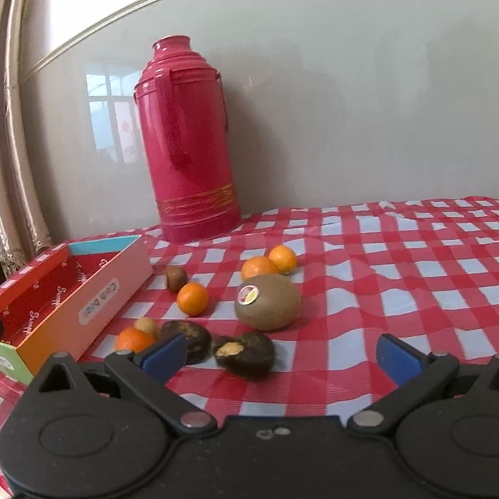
Grasp planning: width of the orange near (193, 298)?

roughly 3.1 centimetres

Would you mind estimating how wide the kiwi near (267, 304) is?

roughly 5.4 centimetres

Need the farther of the round sticker and the orange near (193, 298) from the camera.

the orange

